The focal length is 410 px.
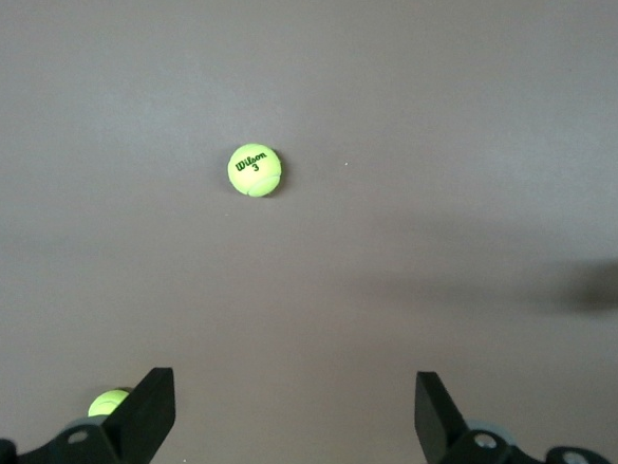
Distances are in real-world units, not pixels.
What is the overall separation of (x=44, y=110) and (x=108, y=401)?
42.5 cm

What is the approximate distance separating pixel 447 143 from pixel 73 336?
0.618m

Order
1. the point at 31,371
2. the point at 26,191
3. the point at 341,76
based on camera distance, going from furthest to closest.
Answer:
1. the point at 31,371
2. the point at 26,191
3. the point at 341,76

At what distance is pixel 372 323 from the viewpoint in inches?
23.67

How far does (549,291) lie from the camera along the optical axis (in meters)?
0.584

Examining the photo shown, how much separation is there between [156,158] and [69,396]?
0.399m

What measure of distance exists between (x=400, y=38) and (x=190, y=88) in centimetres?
29.0

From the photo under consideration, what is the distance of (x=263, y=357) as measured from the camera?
2.021ft

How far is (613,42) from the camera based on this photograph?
0.532m

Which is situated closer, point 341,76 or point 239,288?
point 341,76

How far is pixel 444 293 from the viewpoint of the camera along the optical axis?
0.591 m

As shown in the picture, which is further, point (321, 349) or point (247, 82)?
point (321, 349)

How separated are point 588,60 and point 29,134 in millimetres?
773

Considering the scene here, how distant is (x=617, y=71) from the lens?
0.537 meters

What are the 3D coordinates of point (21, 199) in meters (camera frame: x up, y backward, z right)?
(0.047, -0.596, -0.412)

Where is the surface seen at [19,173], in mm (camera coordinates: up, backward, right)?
(82, -590, -411)

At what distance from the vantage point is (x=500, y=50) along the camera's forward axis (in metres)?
0.539

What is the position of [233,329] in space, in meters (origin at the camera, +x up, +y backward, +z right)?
(-0.145, -0.611, -0.112)

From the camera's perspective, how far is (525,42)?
53.6 cm

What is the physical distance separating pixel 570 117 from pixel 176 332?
63.9 centimetres

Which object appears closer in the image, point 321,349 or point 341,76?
point 341,76

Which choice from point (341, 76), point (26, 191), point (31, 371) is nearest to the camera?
point (341, 76)

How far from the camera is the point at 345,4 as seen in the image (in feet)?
1.769
